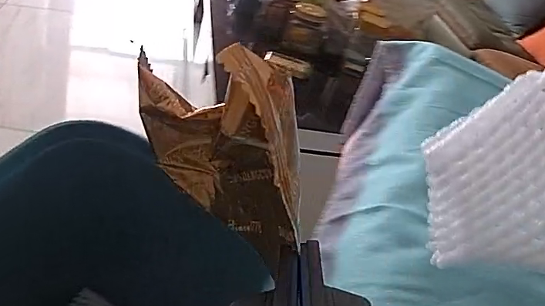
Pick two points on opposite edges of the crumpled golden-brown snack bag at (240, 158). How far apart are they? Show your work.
True span ~ 4.1 cm
Edge pixels: (158, 163), (297, 155)
Span in the image = sqrt((297 - 158)**2 + (163 - 155)**2) = 139 px
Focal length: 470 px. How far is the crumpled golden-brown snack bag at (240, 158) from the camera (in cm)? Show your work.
Distance from the camera = focal length * true span / span in the image = 470 * 4.1 / 139 = 13.9 cm
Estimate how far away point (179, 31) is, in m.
1.799
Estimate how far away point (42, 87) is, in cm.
127.2
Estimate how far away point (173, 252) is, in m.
0.332
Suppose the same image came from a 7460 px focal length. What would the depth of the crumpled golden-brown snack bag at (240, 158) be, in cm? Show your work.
Distance from the camera = focal length * true span / span in the image = 7460 * 4.1 / 139 = 220.0 cm
